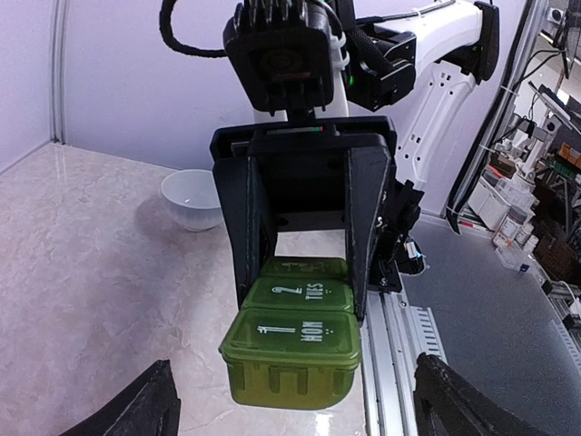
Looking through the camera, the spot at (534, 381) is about 360 millimeters away.
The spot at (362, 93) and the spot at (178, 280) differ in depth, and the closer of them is the spot at (362, 93).
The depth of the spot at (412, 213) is 468 millimeters.
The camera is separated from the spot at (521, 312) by 500 millimeters.
